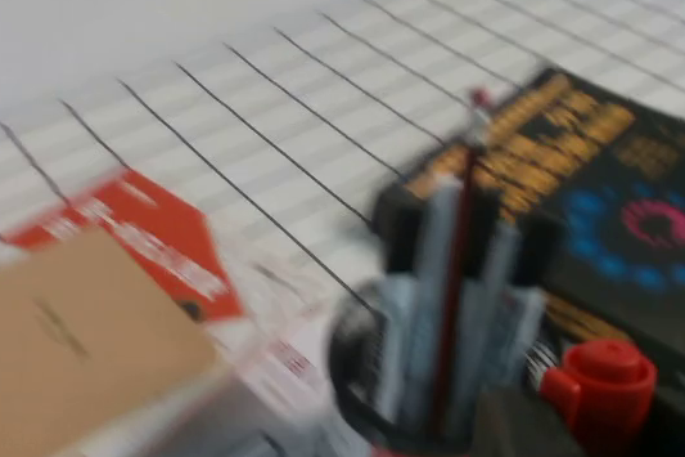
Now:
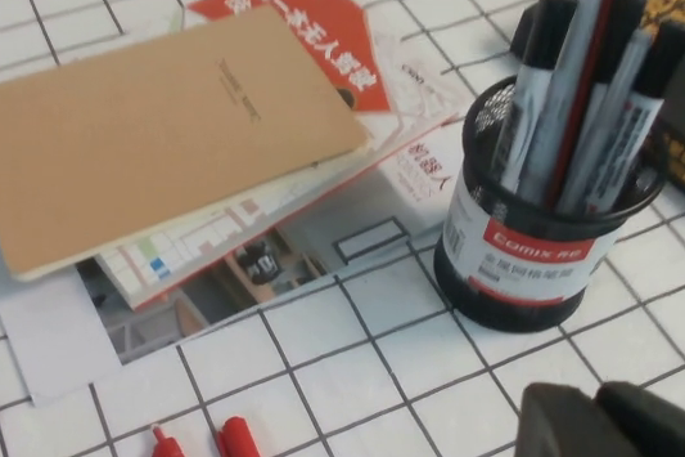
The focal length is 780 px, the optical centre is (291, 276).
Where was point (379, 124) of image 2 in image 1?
[232, 332]
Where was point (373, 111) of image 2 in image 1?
[223, 318]
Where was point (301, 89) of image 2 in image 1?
[140, 305]
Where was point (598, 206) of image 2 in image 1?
hidden
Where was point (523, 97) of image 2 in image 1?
[388, 305]
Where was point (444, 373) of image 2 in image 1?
out of view
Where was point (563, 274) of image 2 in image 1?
out of view
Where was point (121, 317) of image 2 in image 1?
out of view
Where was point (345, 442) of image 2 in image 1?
out of view
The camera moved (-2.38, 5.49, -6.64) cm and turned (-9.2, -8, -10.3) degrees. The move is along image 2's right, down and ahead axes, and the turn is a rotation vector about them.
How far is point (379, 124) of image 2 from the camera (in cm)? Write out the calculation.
In image 1: (232, 332)
Lens distortion: small
Corrected for the turn = (232, 332) rotated by (9.2, 8, 10.3) degrees = (343, 205)
Parallax in y = 205 - 124 = 81 px
Pixels from centre = 205 - 276 = -71 px
Depth = (focal length · move down - pixels from centre · move ahead) / parallax = (780 · 5.49 - (-71) · (-6.64)) / 81 = (4282.2 - 471.44) / 81 = 3810.76 / 81 = 47.0 cm
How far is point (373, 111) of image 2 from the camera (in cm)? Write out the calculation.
In image 1: (223, 318)
Lens distortion: small
Corrected for the turn = (223, 318) rotated by (9.2, 8, 10.3) degrees = (337, 190)
Parallax in y = 190 - 111 = 79 px
Pixels from centre = 190 - 276 = -86 px
Depth = (focal length · move down - pixels from centre · move ahead) / parallax = (780 · 5.49 - (-86) · (-6.64)) / 79 = (4282.2 - 571.04) / 79 = 3711.16 / 79 = 47.0 cm
